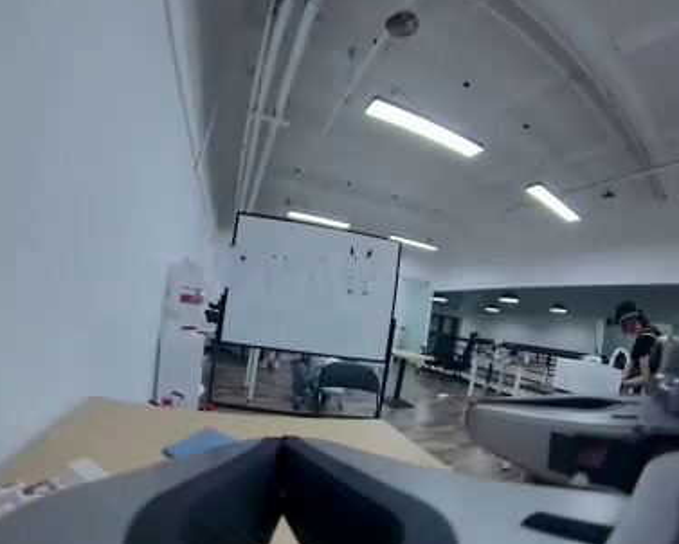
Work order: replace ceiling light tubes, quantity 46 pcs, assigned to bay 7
**Camera-to-point [254, 249] range, in metres?**
1.70

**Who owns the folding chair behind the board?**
Can't tell from the photo

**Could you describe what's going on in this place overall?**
This is a large indoor workspace with a white ceiling, long light fixtures and a wooden-looking floor. A whiteboard on a stand is behind a light wood table, and someone wearing a cap is standing on the right near a white box. Parts of grey and black robotic equipment fill the foreground.

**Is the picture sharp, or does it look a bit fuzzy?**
A bit fuzzy, with soft details

**farther from camera: point [96, 379] than point [472, 296]? (Y/N)**
N

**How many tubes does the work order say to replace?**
46 pcs

**How far into the scene is point [116, 453], counting from the camera, in metres?**
0.35

**More than 1 meter between the camera and the whiteboard near [312, 298]? (Y/N)**
Y

